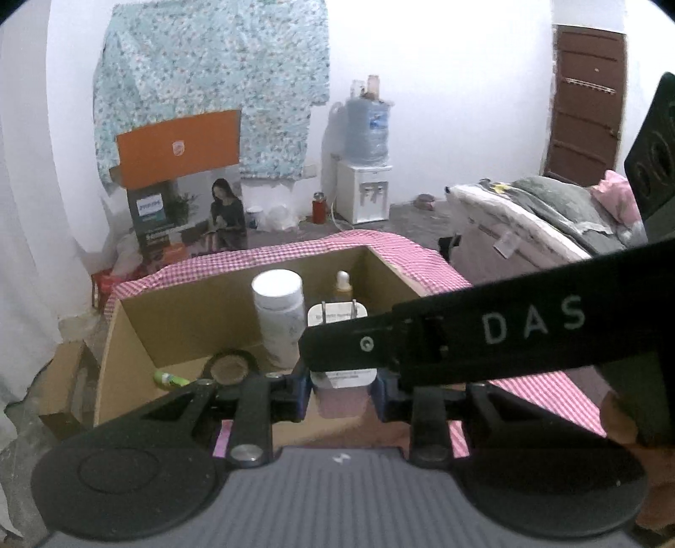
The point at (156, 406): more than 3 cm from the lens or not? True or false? true
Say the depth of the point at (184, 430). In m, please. around 0.06 m
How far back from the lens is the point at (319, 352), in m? around 0.11 m
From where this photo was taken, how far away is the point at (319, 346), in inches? around 4 in
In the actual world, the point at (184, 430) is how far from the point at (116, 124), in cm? around 187 cm
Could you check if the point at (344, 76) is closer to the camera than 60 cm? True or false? false
